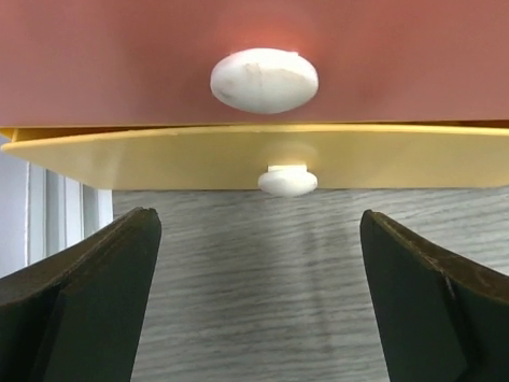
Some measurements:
how far to the drawer knobs at x=265, y=81 from the fingertips
The fingertips are 76mm from the drawer knobs at x=265, y=81.
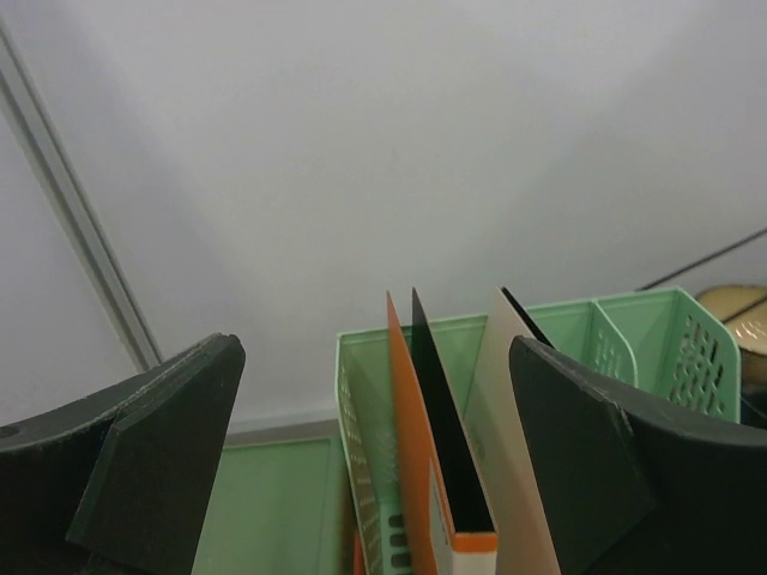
how far to the rack at x=647, y=328 from the fingertips
The fingertips are 390mm from the rack at x=647, y=328.
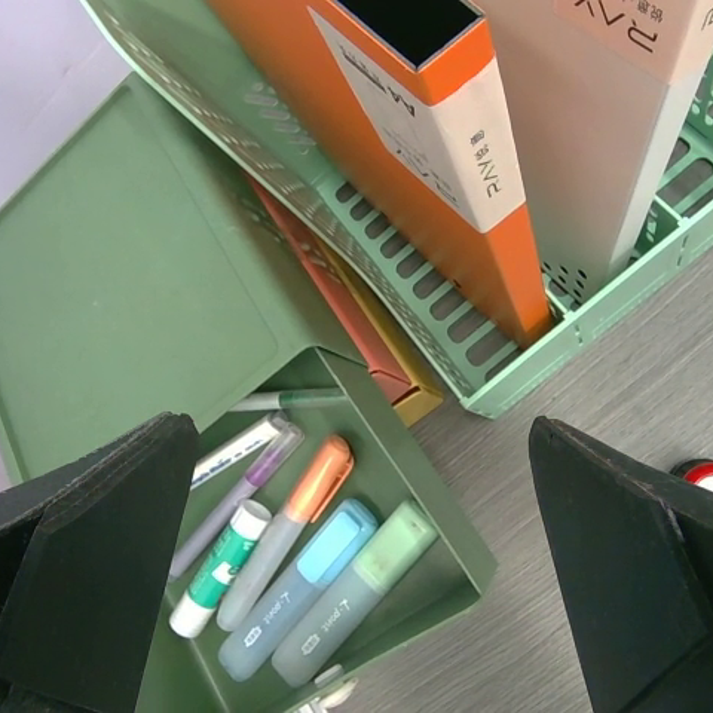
how far to the glue stick from the fingertips
The fingertips are 201mm from the glue stick.
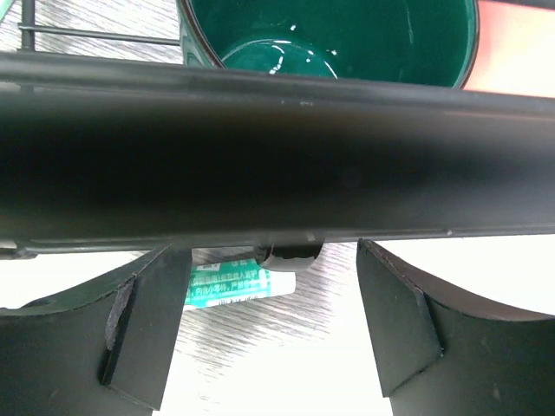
how far to the rack bar at x=277, y=165 from the fingertips
The fingertips are 80mm from the rack bar at x=277, y=165.
